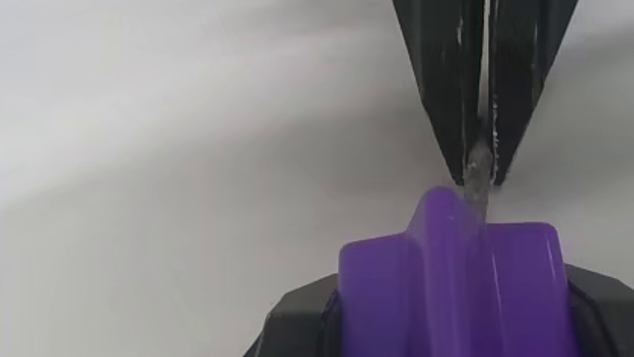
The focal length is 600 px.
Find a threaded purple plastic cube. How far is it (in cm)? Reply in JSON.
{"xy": [457, 341], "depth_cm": 6.8}
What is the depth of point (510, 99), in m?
0.099
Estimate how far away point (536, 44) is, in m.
0.096
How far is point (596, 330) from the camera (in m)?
0.071
